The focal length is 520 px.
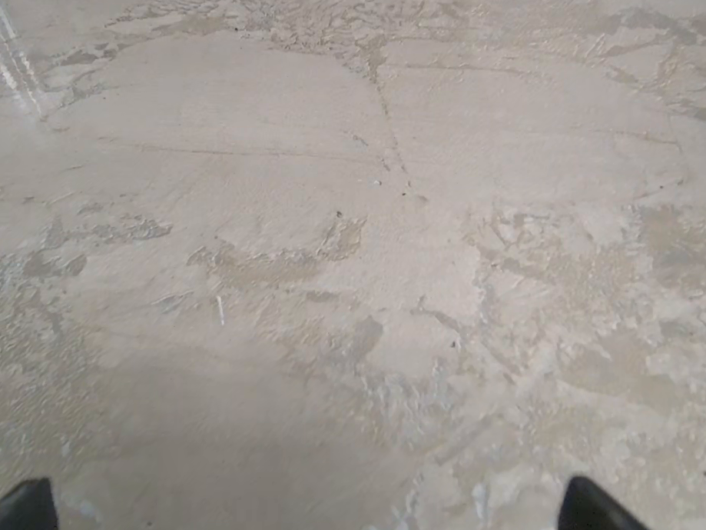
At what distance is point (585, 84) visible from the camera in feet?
0.907

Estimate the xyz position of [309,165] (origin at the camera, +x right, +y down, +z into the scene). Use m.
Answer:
(-0.021, -0.044, 0.235)

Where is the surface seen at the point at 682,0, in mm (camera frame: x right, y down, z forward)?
(203, -155, 324)

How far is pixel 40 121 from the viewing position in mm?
241

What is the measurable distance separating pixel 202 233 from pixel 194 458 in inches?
3.30

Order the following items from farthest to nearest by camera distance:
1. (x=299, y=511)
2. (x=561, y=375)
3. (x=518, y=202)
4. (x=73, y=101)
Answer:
(x=73, y=101)
(x=518, y=202)
(x=561, y=375)
(x=299, y=511)

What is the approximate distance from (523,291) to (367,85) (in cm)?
12.9

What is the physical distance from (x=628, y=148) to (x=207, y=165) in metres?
0.198

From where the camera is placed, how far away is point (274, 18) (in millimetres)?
297

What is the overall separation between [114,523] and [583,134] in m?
0.245

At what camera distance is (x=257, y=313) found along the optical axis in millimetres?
195

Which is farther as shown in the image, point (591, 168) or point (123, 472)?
point (591, 168)

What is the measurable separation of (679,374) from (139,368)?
0.616 ft

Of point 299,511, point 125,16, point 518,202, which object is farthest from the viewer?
point 125,16

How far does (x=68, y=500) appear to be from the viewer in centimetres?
15.8

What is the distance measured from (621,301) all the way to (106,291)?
19.7cm

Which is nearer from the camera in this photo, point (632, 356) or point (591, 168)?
point (632, 356)

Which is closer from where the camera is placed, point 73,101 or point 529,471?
point 529,471

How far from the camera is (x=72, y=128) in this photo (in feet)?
0.786

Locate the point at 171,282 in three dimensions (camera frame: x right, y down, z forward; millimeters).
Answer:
(-72, 6, 199)

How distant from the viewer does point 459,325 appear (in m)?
0.198

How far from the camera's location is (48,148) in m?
0.232

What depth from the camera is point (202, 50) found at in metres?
0.278
